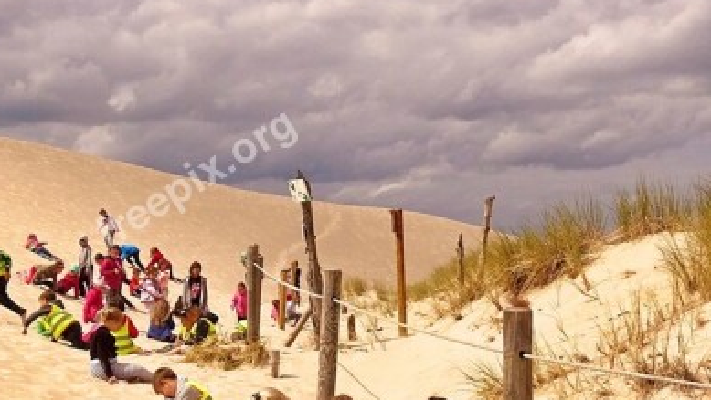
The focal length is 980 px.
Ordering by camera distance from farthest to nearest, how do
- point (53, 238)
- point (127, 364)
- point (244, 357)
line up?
1. point (53, 238)
2. point (244, 357)
3. point (127, 364)

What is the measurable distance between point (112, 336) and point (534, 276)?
4.49 m

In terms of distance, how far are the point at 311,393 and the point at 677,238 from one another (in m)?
3.93

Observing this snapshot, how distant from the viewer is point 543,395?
7.73 m

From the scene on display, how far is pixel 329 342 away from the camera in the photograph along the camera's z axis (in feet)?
27.5

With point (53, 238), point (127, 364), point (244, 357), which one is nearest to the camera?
point (127, 364)

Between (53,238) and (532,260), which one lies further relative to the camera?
(53,238)

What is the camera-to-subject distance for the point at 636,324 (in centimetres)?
765

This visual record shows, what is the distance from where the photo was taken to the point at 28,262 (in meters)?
20.5

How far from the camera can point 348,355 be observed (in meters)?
11.8

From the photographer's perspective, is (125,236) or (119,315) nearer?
(119,315)

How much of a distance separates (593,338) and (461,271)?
3.45 meters

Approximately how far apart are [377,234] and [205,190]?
8.53m

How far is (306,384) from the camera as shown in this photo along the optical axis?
417 inches

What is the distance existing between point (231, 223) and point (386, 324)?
88.5ft

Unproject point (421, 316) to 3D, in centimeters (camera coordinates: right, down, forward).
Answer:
(84, 153, 1285)

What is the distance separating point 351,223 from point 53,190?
1711 cm

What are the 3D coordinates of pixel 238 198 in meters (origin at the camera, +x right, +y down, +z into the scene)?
(-5.39, -0.08, 44.67)

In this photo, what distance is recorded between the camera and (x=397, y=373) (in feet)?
33.6

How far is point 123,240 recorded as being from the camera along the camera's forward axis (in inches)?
1162

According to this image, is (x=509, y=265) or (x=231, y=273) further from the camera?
(x=231, y=273)

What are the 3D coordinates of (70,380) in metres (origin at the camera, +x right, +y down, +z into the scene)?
(-2.77, 1.76, 9.24)

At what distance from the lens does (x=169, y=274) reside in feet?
57.0
